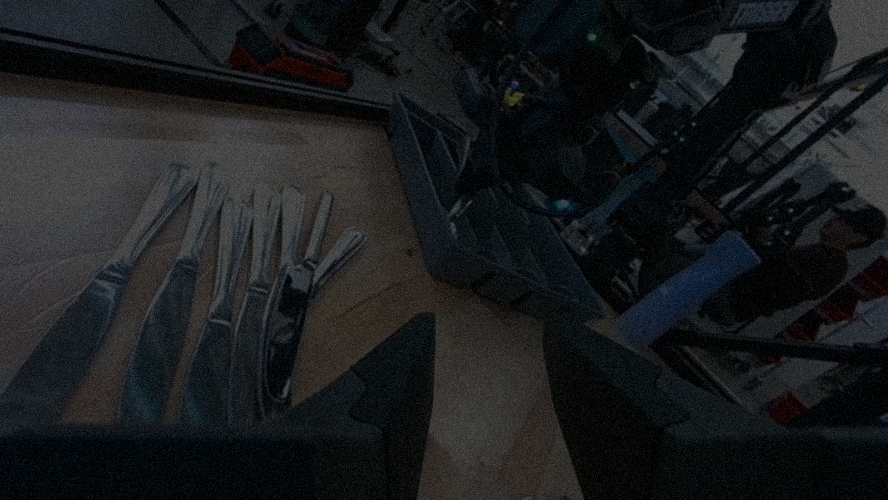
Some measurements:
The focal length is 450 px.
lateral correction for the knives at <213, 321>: left
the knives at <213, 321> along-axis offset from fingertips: 102 millimetres
